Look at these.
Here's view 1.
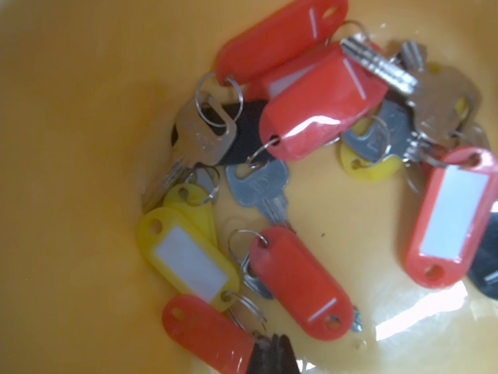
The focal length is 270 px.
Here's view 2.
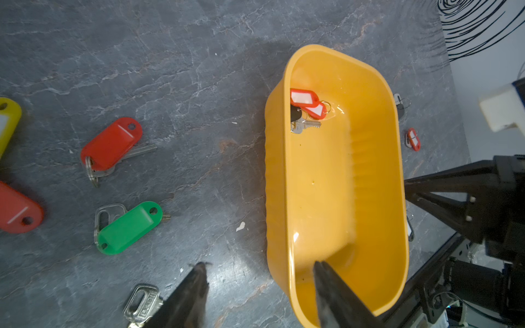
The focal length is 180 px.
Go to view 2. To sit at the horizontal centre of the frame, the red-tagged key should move right.
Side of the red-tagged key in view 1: right.
